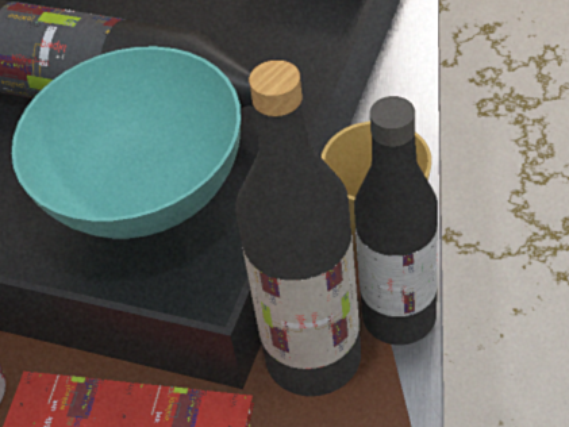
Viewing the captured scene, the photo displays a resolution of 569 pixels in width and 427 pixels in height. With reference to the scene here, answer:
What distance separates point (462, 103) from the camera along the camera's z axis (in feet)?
6.351

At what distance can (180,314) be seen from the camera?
95.2 centimetres

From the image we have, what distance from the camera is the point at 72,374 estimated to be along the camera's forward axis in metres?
0.928

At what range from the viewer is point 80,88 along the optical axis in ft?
3.335

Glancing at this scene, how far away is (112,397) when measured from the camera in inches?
35.29

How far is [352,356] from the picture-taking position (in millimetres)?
881

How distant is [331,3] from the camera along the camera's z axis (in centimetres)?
118.3

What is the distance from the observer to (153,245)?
39.42 inches
